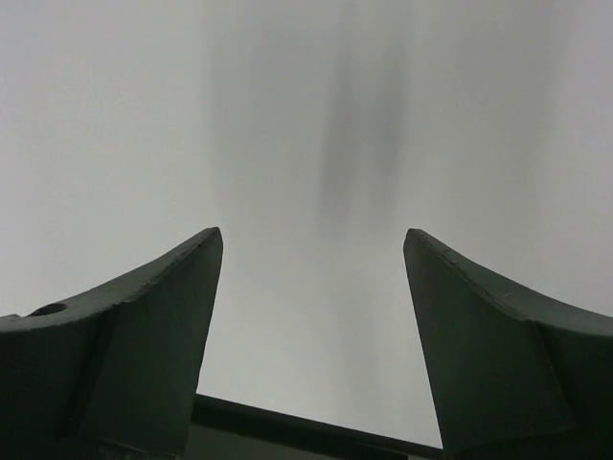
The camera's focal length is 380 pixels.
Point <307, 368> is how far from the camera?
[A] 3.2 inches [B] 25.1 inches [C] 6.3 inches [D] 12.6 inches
D
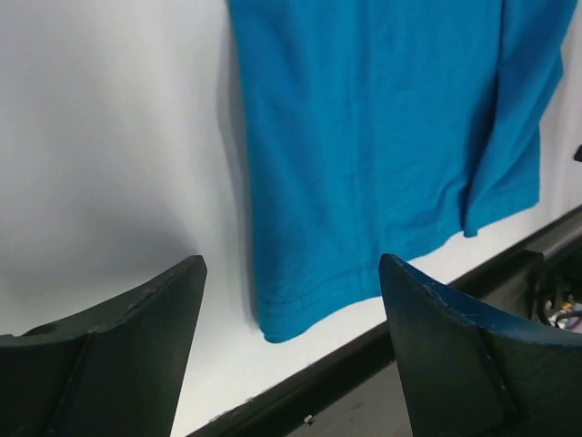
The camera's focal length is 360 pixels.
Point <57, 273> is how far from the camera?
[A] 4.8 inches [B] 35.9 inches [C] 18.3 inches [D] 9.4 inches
A
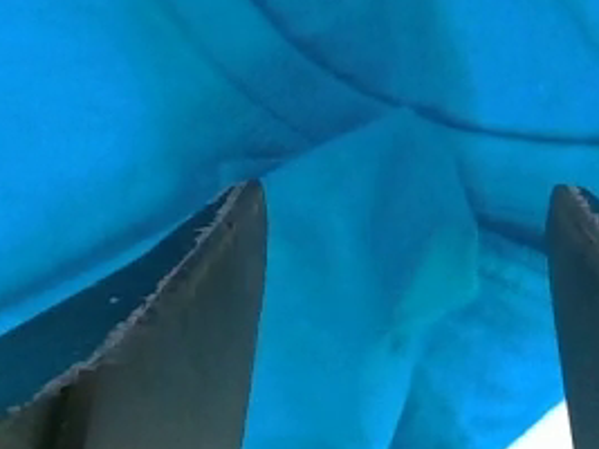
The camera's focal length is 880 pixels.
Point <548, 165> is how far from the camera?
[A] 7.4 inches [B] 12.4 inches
A
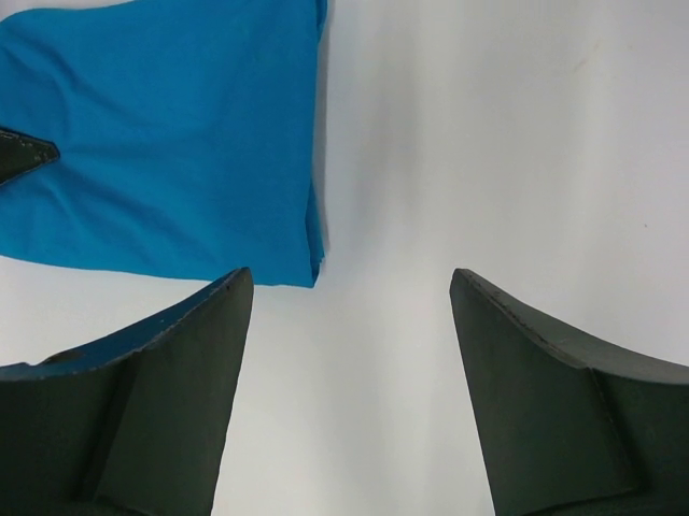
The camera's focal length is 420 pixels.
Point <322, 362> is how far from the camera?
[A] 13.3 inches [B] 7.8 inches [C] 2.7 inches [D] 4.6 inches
A
